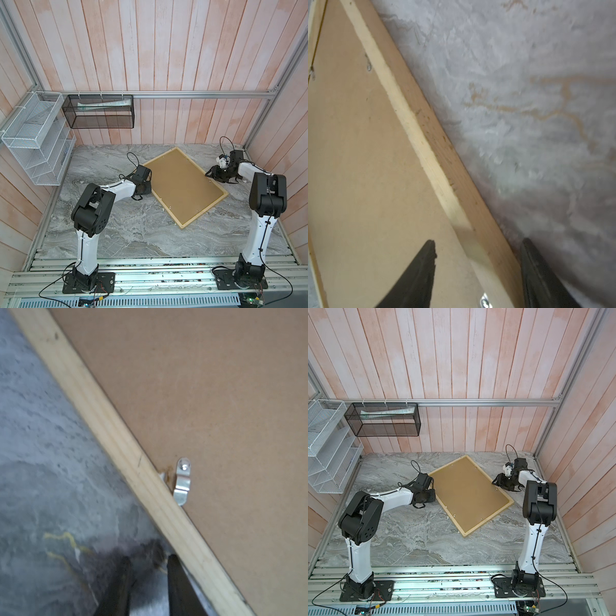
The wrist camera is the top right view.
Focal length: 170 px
How far ahead of the fingertips is the brown backing board seen at [363, 173], measured along the gripper's pointing direction, in mm? Digits only. Answer: 96
Estimate the left/right move needed to align the gripper with the brown backing board seen at [363, 173]. (in mm) Digits only. Count right as positive. Answer: -121
